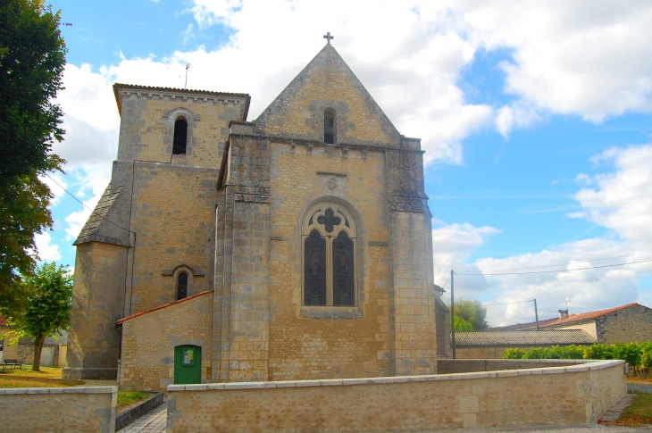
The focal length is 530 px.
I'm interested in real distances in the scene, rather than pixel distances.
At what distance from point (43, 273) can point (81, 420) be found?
20.8 meters

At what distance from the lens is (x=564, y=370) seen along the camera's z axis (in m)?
11.6

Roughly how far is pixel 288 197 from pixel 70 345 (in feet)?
33.0

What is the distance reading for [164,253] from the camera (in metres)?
21.5

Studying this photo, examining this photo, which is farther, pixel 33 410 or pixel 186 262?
pixel 186 262

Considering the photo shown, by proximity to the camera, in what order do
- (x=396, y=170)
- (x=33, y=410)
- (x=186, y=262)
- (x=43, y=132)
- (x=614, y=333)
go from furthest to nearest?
1. (x=614, y=333)
2. (x=186, y=262)
3. (x=396, y=170)
4. (x=43, y=132)
5. (x=33, y=410)

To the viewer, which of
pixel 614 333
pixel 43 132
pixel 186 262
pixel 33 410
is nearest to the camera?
pixel 33 410

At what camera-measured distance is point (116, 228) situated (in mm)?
20891

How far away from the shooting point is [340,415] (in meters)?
10.5

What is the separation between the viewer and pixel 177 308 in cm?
1673

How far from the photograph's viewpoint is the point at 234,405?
33.6 feet

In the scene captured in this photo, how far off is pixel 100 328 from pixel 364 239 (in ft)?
34.0

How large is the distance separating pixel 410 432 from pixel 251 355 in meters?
5.89

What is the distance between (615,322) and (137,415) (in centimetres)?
3590

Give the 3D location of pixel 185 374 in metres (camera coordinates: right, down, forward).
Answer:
(-4.36, 4.90, 16.53)

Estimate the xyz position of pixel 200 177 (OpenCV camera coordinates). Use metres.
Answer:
(-5.38, -1.69, 22.88)

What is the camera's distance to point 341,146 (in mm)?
17594

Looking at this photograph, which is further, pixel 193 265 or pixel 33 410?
pixel 193 265

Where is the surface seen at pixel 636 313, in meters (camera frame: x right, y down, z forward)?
(22.09, 6.93, 37.97)

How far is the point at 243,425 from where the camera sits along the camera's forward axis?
10195mm

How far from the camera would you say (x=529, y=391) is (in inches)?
449

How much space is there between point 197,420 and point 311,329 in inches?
249
